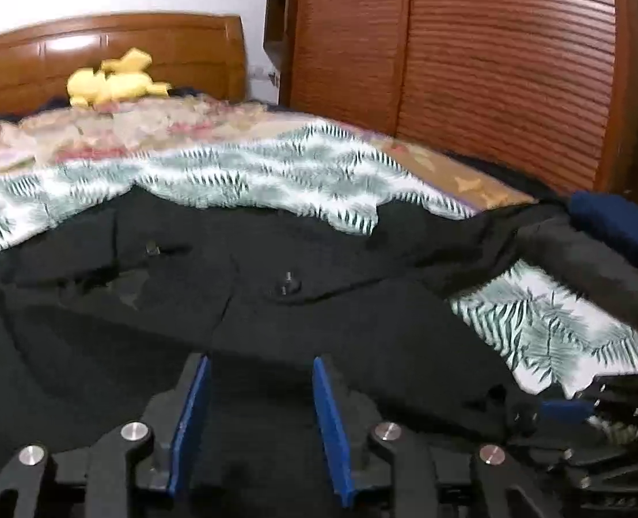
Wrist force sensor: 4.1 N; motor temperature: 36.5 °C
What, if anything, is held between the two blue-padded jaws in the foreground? Nothing; the jaws are open.
Out of the slatted wardrobe located at x=497, y=34 and the point at x=20, y=102, which one is the farther away? the point at x=20, y=102
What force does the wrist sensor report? 4.1 N
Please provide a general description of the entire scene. The photo shows a bedroom in which a black buttoned garment is spread over a bed with floral and leaf-patterned fabrics. A yellow plush-like object rests near the wooden headboard, and a brown piece of furniture with slatted doors stands behind the bed. Dark gripper jaws with blue pads are visible in the foreground.
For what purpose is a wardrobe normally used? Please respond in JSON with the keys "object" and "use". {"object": "wardrobe", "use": "storing clothes"}
